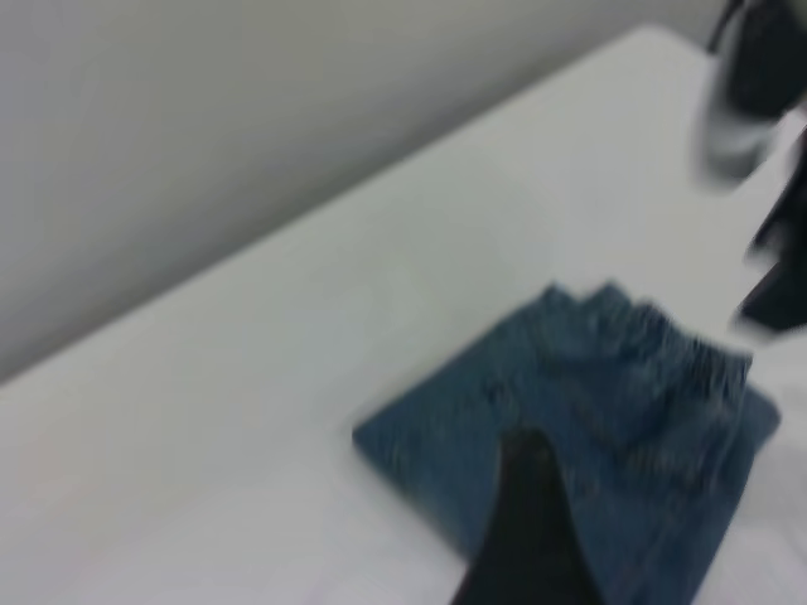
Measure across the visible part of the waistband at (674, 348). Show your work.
Physical size ≈ 14.1 cm
Edge pixels: (584, 302), (744, 385)
Size in pixels = √((744 - 584)² + (385 - 302)²) = 180 px
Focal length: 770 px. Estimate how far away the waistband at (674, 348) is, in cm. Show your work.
Distance from the camera = focal length × physical size / size in pixels = 770 × 14.1 / 180 = 60.3 cm
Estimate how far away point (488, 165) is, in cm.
81.7
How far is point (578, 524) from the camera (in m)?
0.547
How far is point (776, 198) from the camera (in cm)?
79.8
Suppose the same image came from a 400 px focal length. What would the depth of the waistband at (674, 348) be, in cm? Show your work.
Distance from the camera = focal length × physical size / size in pixels = 400 × 14.1 / 180 = 31.3 cm
